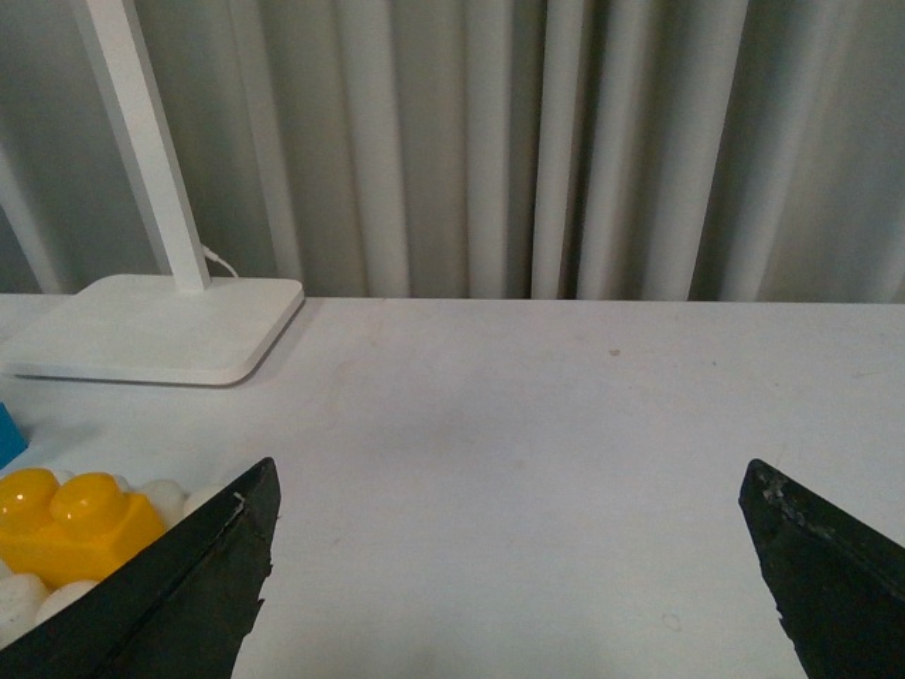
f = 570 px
* **fingertips to the yellow block:** 8 inches
